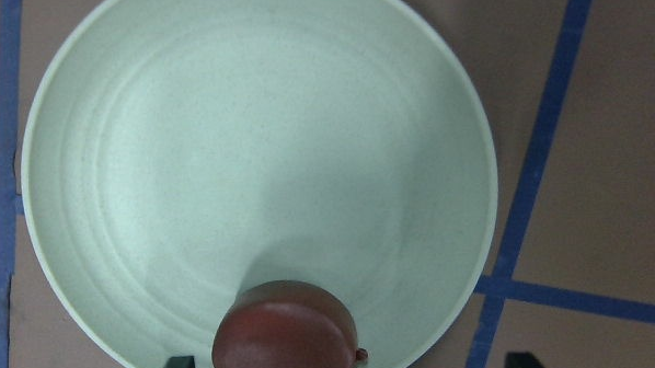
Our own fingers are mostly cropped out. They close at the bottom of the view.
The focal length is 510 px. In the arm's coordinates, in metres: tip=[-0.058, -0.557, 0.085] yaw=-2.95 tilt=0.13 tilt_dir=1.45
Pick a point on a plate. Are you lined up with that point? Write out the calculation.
Plate: at (252, 119)
Where the gripper would land: (340, 264)
Error right in the image ≈ -0.039 m
Error up in the image ≈ 0.070 m
Image right, in the arm's axes = (cos(yaw), sin(yaw)) = (cos(-2.95), sin(-2.95)) = (-0.982, -0.190)
Image up, in the arm's axes = (-sin(yaw), cos(yaw)) = (0.190, -0.982)
Move = error right × image right + error up × image up = -0.039 × (-0.982, -0.190) + 0.070 × (0.190, -0.982) = (0.052, -0.061) m
Goal = tip + move = (-0.058, -0.557) + (0.052, -0.061) = (-0.006, -0.618) m
Length of the move = √(0.052² + (-0.061)²) = 0.080 m
Lined up (within 0.02 m)? 0.080 ≥ 0.02, so no
